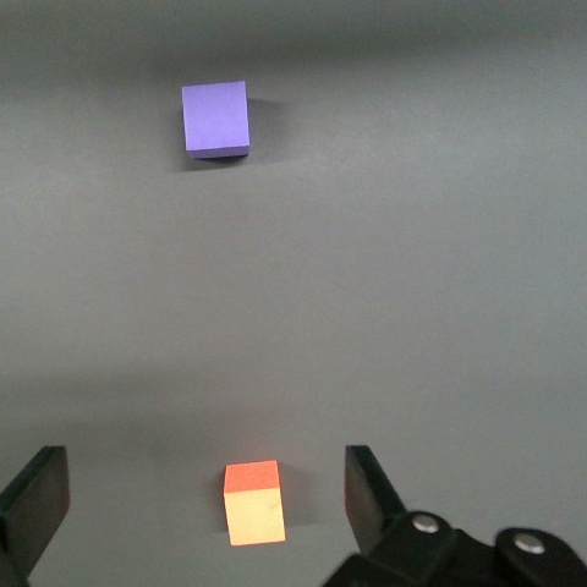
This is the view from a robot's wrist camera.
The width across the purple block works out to 6.0 centimeters.
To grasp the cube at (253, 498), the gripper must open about 6.0 centimeters.
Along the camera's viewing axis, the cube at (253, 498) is 50.6 centimeters out.
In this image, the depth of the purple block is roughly 44.5 centimeters.
